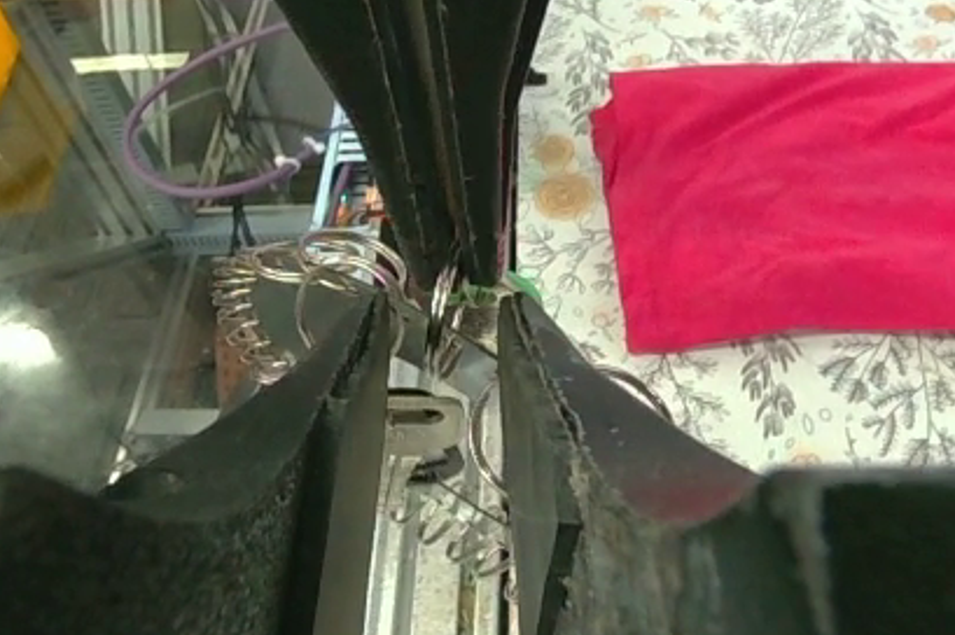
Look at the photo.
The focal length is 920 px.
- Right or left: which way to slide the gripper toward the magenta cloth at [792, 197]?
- right
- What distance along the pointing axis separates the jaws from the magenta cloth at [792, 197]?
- approx. 0.270 m
